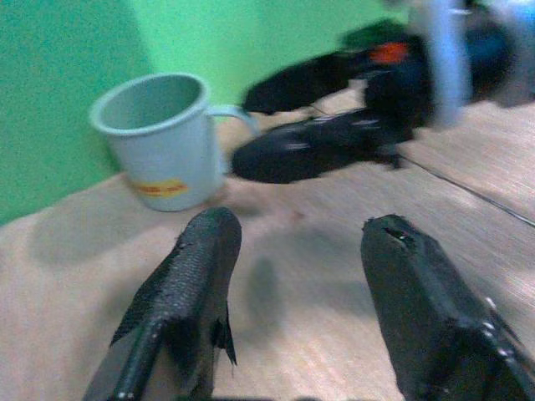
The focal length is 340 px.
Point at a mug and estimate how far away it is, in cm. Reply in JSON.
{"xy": [164, 138], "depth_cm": 21.3}
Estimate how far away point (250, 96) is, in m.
0.225
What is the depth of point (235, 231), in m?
0.098
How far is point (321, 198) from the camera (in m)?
0.266
